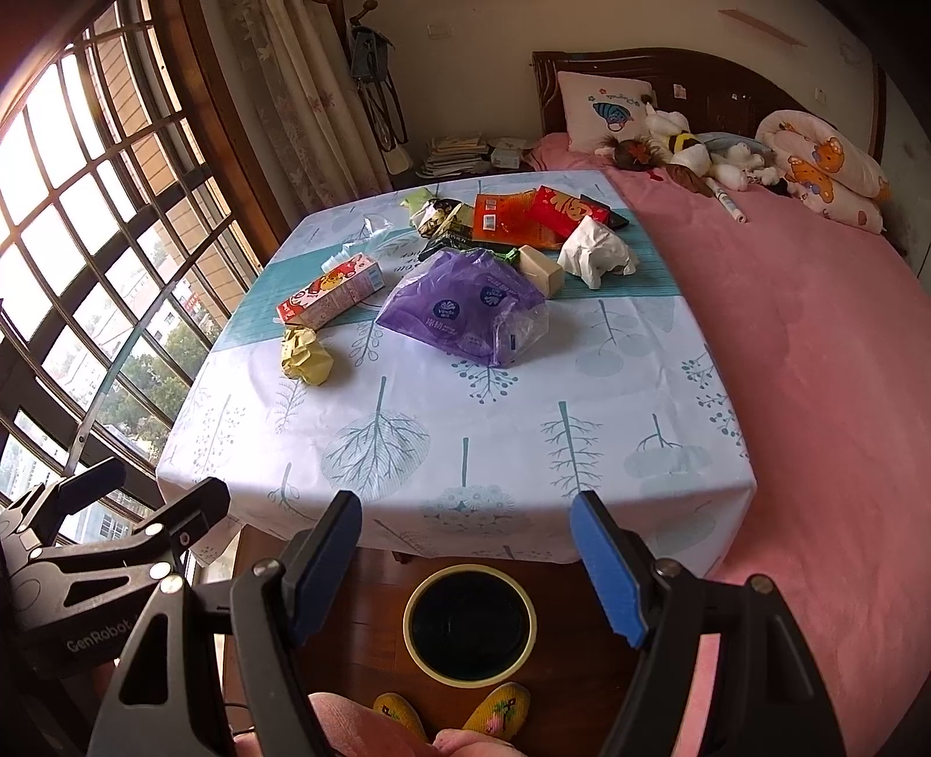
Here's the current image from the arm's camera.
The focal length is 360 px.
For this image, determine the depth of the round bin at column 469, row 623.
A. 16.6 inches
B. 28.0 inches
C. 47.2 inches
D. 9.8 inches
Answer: B
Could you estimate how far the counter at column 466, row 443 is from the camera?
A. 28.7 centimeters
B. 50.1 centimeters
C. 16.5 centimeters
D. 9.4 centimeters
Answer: A
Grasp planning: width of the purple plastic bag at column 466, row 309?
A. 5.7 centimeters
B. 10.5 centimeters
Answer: B
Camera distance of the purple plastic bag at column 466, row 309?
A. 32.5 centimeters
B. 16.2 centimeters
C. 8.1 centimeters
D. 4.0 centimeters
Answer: A
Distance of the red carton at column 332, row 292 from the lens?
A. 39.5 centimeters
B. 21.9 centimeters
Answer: A
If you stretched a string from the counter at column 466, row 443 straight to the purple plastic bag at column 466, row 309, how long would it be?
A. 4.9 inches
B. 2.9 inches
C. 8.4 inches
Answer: A
